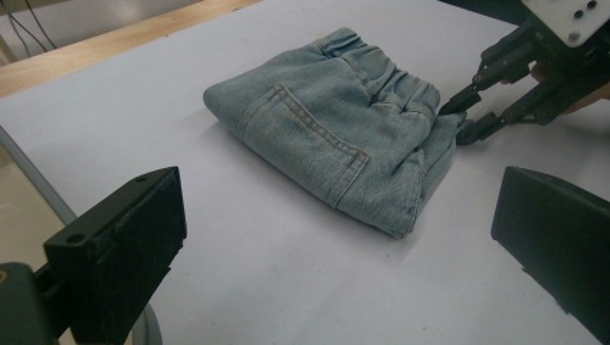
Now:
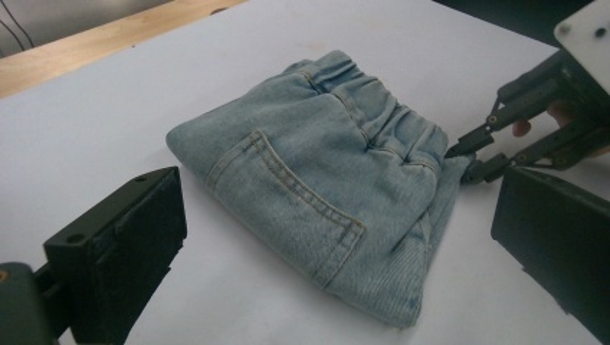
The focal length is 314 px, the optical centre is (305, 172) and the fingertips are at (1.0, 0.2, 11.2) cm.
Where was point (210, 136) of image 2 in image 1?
[241, 90]
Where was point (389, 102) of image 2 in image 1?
[389, 66]
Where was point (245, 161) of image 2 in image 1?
[270, 106]
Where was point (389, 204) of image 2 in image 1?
[389, 141]
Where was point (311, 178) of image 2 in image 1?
[324, 122]
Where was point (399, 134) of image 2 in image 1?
[397, 90]
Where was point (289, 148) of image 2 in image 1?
[306, 97]
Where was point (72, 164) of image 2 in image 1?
[123, 123]
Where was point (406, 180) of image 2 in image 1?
[404, 123]
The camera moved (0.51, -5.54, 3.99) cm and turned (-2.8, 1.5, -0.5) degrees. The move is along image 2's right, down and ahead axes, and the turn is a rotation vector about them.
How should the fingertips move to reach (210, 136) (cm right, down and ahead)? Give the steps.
In image 1: (241, 90)
Lens distortion: small
Without the rotation = (241, 90) rotated by (2.8, -1.5, 0.5) degrees = (232, 72)
Parallax in y = 72 - 136 = -64 px
Pixels from centre = 72 - 172 = -100 px
Depth = (focal length * move down - pixels from centre * move ahead) / parallax = (314 * (-5.54) - (-100) * 3.99) / (-64) = (-1739.56 - (-399)) / (-64) = -1340.56 / (-64) = 20.9 cm
Right of the camera = (x - centre x) * depth / focal length = (210 - 305) * 20.9 / 314 = -6.3 cm
Down from the camera = (y - centre y) * depth / focal length = (136 - 172) * 20.9 / 314 = -2.4 cm
Offset = (right, down, depth) - fingertips = (-6.3, -2.4, 20.9) - (1.0, 0.2, 11.2) = (-7.3, -2.6, 9.7) cm
Between the fingers? no
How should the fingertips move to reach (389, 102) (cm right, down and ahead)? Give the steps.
In image 1: (389, 66)
Lens distortion: small
Without the rotation = (389, 66) rotated by (2.8, -1.5, 0.5) degrees = (383, 50)
Parallax in y = 50 - 102 = -52 px
Pixels from centre = 50 - 172 = -122 px
Depth = (focal length * move down - pixels from centre * move ahead) / parallax = (314 * (-5.54) - (-122) * 3.99) / (-52) = (-1739.56 - (-486.78)) / (-52) = -1252.78 / (-52) = 24.1 cm
Right of the camera = (x - centre x) * depth / focal length = (389 - 305) * 24.1 / 314 = 6.4 cm
Down from the camera = (y - centre y) * depth / focal length = (102 - 172) * 24.1 / 314 = -5.4 cm
Offset = (right, down, depth) - fingertips = (6.4, -5.4, 24.1) - (1.0, 0.2, 11.2) = (5.4, -5.6, 12.9) cm
Between the fingers? no
